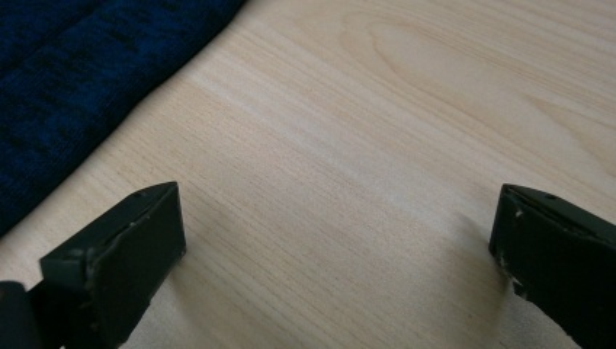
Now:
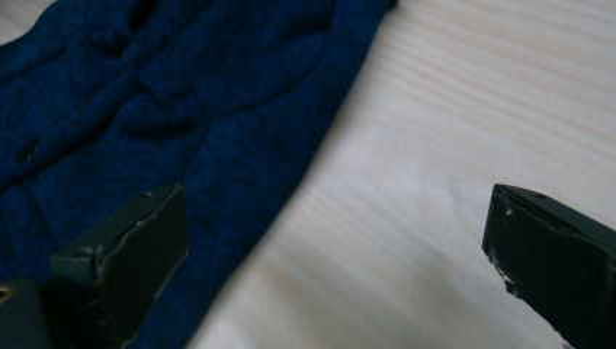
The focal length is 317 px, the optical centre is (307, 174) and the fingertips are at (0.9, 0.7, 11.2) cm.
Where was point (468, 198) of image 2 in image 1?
[384, 37]
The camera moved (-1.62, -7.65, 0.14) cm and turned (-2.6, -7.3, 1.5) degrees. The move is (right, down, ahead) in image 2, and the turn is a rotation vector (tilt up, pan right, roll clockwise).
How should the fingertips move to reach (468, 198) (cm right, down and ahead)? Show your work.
Same point in image 1: (384, 37)
Lens distortion: small
Corrected for the turn = (384, 37) rotated by (2.6, 7.3, -1.5) degrees = (426, 11)
Disparity in y = 11 - 198 = -187 px
Pixels from centre = 11 - 174 = -163 px
Depth = (focal length * move down - pixels from centre * move ahead) / disparity = (317 * (-7.65) - (-163) * 0.14) / (-187) = (-2425.05 - (-22.82)) / (-187) = -2402.23 / (-187) = 12.8 cm
Right of the camera = (x - centre x) * depth / focal length = (468 - 307) * 12.8 / 317 = 6.5 cm
Down from the camera = (y - centre y) * depth / focal length = (198 - 174) * 12.8 / 317 = 1.0 cm
Offset = (right, down, depth) - fingertips = (6.5, 1.0, 12.8) - (0.9, 0.7, 11.2) = (5.6, 0.3, 1.6) cm
Is that point where the fingertips would close? no
